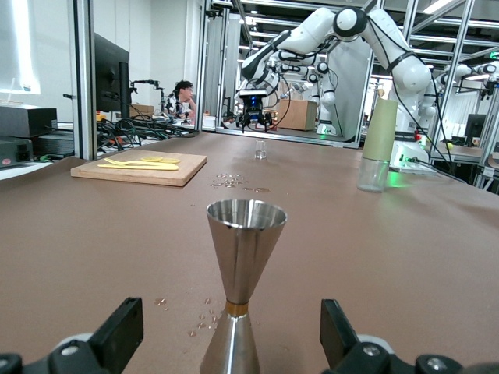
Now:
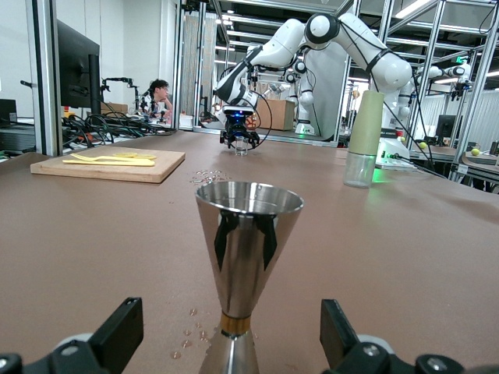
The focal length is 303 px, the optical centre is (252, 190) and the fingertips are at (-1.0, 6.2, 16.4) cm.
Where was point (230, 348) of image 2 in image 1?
[232, 327]
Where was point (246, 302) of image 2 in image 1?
[244, 292]
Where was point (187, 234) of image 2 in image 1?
[205, 235]
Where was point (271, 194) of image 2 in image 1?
[265, 209]
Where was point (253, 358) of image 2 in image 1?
[249, 335]
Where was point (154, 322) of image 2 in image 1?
[176, 307]
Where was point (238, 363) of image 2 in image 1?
[238, 338]
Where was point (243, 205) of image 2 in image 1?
[243, 217]
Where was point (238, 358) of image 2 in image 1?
[238, 334]
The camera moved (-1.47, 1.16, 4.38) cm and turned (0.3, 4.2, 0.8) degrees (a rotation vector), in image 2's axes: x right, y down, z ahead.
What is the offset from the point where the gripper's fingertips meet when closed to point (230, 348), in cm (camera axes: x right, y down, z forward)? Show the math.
In image 1: (232, 327)
Lens distortion: small
Without the rotation = (232, 327) rotated by (-0.3, -4.2, -0.8) degrees = (211, 330)
Shift in x = 211 - 230 = -19 px
Pixels from centre = 211 - 252 = -41 px
Depth = (focal length * move right - pixels from centre * move ahead) / shift = (303 * (-1.47) - (-41) * 4.38) / (-19) = (-445.41 - (-179.58)) / (-19) = -265.83 / (-19) = 14.0 cm
Right of the camera = (x - centre x) * depth / focal length = (230 - 252) * 14.0 / 303 = -1.0 cm
Down from the camera = (y - centre y) * depth / focal length = (348 - 190) * 14.0 / 303 = 7.3 cm
Offset = (right, down, depth) - fingertips = (-1.0, 7.3, 14.0) - (-1.0, 6.2, 16.4) = (0.0, 1.1, -2.4) cm
Between the fingers? maybe
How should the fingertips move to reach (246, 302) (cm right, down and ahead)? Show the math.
In image 1: (244, 292)
Lens distortion: small
Without the rotation = (244, 292) rotated by (-0.3, -4.2, -0.8) degrees = (223, 294)
Shift in x = 223 - 246 = -23 px
Pixels from centre = 223 - 252 = -29 px
Depth = (focal length * move right - pixels from centre * move ahead) / shift = (303 * (-1.47) - (-29) * 4.38) / (-23) = (-445.41 - (-127.02)) / (-23) = -318.39 / (-23) = 13.8 cm
Right of the camera = (x - centre x) * depth / focal length = (246 - 252) * 13.8 / 303 = -0.3 cm
Down from the camera = (y - centre y) * depth / focal length = (302 - 190) * 13.8 / 303 = 5.1 cm
Offset = (right, down, depth) - fingertips = (-0.3, 5.1, 13.8) - (-1.0, 6.2, 16.4) = (0.7, -1.1, -2.6) cm
Between the fingers? maybe
